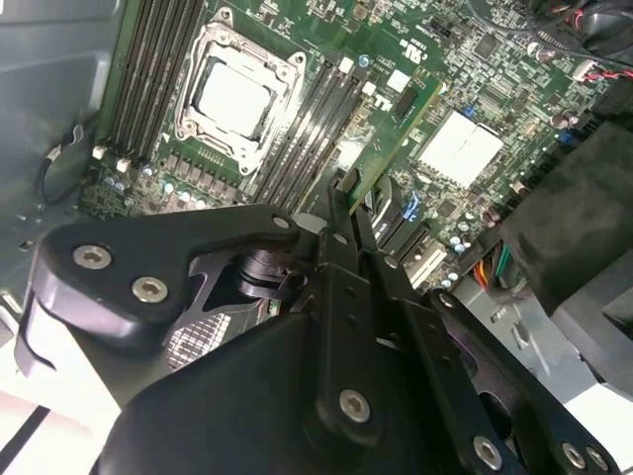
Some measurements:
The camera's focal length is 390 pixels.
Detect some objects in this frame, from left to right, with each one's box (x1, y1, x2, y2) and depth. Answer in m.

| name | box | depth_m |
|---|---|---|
| green computer motherboard | [80, 0, 605, 286] | 0.283 |
| colored wire bundle | [472, 243, 531, 305] | 0.288 |

